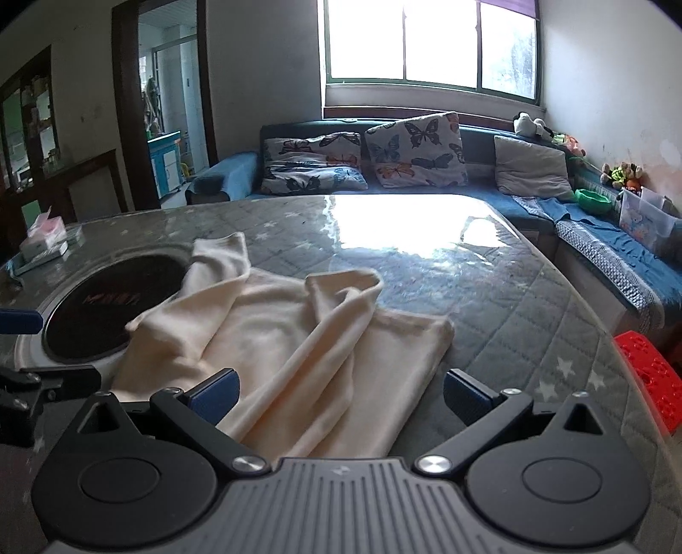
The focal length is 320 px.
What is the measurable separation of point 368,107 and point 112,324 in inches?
92.71

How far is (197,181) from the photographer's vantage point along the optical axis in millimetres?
1334

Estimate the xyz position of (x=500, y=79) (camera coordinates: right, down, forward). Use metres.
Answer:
(1.468, -2.011, 2.144)

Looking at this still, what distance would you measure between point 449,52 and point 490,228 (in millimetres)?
2697

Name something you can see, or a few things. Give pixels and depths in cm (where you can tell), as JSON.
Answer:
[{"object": "crumpled cream garment", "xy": [273, 333], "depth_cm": 26.5}, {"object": "round dark hotplate", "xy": [111, 311], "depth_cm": 32.0}, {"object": "red plastic stool", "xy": [651, 379]}, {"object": "blue sofa", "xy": [490, 187], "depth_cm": 181.6}, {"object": "tissue pack", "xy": [44, 238]}]

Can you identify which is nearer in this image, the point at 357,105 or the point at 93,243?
the point at 93,243

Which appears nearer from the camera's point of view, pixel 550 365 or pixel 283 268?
pixel 550 365

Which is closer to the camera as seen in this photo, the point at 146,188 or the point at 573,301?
the point at 573,301

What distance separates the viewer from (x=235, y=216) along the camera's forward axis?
20.99 inches

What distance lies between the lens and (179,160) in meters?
3.146

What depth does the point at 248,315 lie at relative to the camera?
0.293 meters

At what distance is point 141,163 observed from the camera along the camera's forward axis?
6.857 feet

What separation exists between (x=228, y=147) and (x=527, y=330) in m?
2.242

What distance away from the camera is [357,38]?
2.070 meters

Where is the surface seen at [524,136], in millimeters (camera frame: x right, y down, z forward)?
(1338, -1178, 1815)

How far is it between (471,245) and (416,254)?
0.092 m

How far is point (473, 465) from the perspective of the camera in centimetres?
5.2

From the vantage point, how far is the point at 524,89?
2149 millimetres
